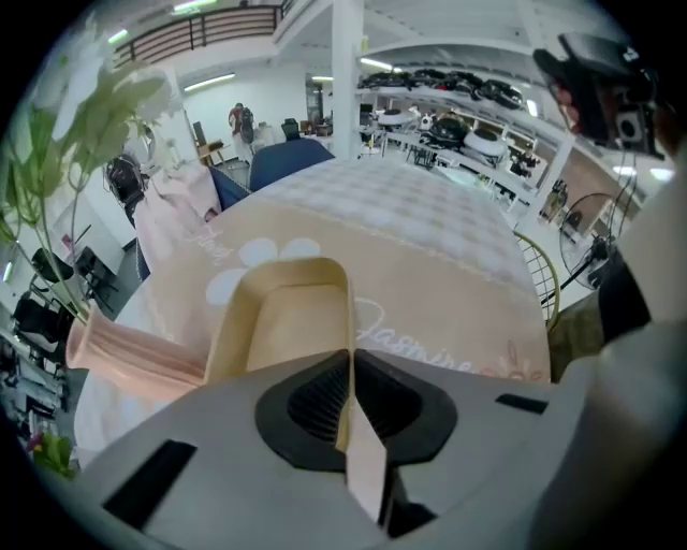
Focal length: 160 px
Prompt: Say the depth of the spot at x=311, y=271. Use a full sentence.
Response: The spot at x=311, y=271 appears at a camera distance of 17.6 cm.

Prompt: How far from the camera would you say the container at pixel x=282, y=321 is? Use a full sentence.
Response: In camera coordinates, the container at pixel x=282, y=321 has a depth of 15.9 cm.

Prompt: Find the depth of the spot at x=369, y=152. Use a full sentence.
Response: In this image, the depth of the spot at x=369, y=152 is roughly 188.8 cm.

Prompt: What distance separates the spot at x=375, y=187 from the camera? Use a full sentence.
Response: The distance between the lens and the spot at x=375, y=187 is 39.0 cm.

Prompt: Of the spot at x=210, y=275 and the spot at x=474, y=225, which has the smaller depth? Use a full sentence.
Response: Comparing how far the spot at x=210, y=275 and the spot at x=474, y=225 are from the camera, the nearer is the spot at x=210, y=275.

